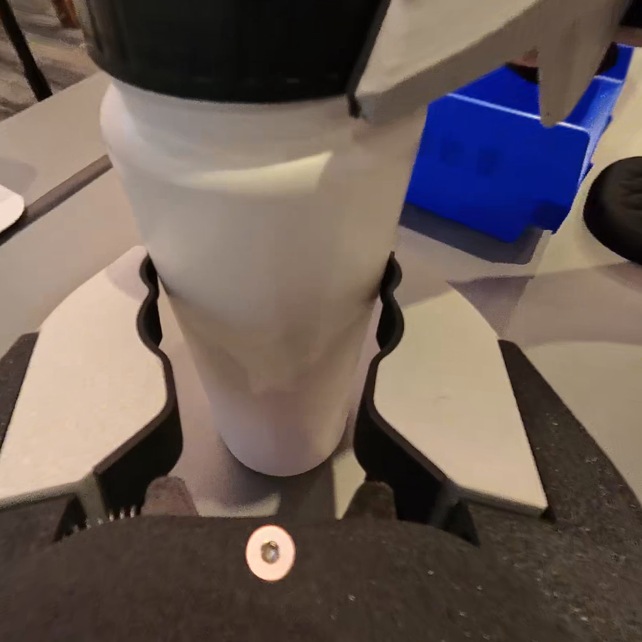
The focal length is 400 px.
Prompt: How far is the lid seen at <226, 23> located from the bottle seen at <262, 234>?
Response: 3.5 centimetres

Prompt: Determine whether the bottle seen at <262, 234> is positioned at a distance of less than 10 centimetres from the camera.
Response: yes

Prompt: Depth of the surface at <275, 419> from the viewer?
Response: 14.4 centimetres

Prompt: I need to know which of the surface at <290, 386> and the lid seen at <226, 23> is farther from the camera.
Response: the surface at <290, 386>

